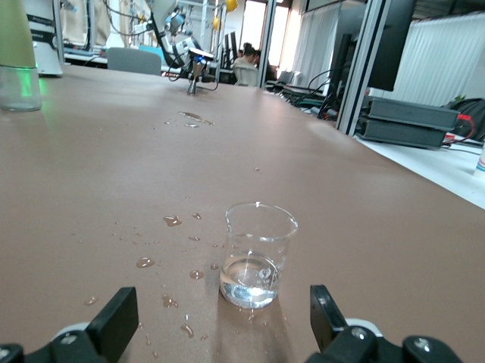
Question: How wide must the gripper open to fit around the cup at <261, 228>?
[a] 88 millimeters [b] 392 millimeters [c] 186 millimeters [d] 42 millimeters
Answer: d

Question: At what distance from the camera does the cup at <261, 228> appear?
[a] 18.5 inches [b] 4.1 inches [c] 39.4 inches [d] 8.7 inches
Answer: d

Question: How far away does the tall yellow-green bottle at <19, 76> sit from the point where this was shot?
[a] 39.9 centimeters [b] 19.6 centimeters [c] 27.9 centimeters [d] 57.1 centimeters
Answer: d

